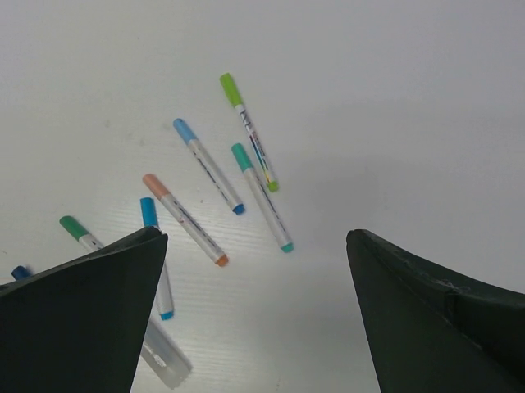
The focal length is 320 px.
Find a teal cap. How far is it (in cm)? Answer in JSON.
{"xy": [238, 149], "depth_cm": 33.9}
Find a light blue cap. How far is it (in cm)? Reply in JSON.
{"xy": [183, 128], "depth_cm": 34.3}
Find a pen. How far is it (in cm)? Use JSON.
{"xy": [232, 93], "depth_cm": 35.1}
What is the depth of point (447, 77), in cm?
35.7
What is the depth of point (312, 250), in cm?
32.2
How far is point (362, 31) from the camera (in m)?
0.37
